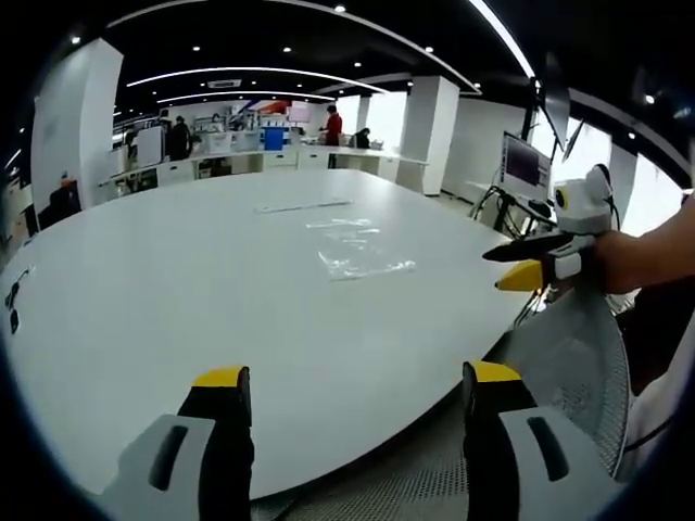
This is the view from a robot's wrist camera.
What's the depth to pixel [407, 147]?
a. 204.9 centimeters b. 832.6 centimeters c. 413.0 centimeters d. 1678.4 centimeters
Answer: c
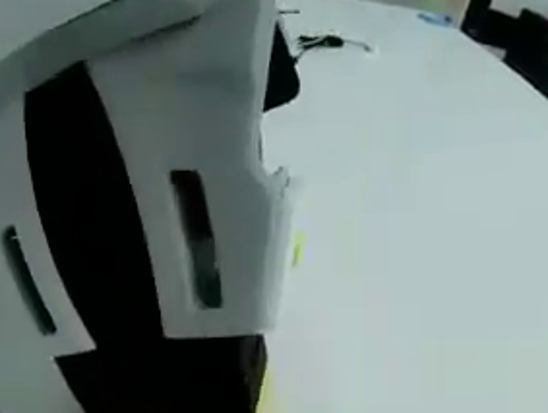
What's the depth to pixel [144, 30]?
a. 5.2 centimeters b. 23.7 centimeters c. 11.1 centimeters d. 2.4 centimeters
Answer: a
